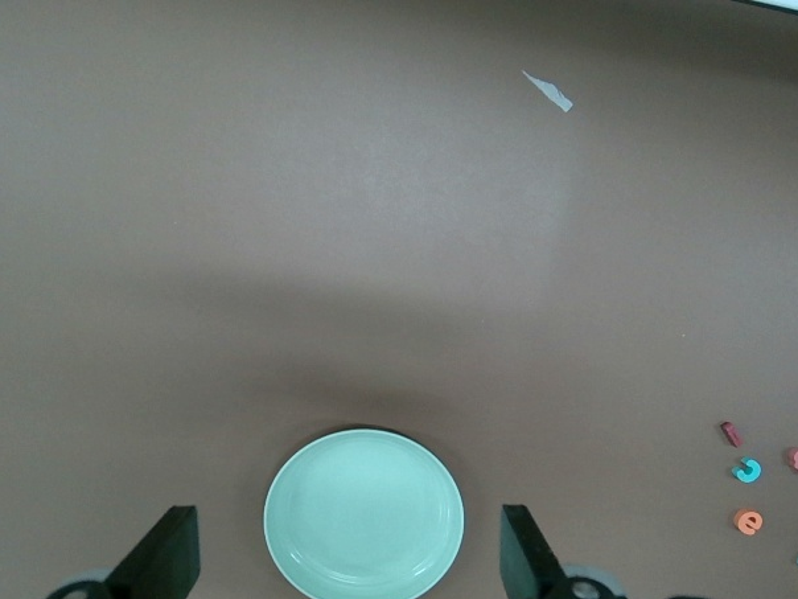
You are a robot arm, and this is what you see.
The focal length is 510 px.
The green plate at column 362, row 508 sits 38.2 cm from the gripper's fingertips.
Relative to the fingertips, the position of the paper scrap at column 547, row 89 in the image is higher.
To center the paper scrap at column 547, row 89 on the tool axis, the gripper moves 15.9 cm right and 24.7 cm up.
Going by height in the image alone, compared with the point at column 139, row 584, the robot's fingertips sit higher.
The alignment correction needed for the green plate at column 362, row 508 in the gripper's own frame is 1.1 cm left and 15.9 cm down.
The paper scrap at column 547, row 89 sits 43.4 cm from the gripper's fingertips.
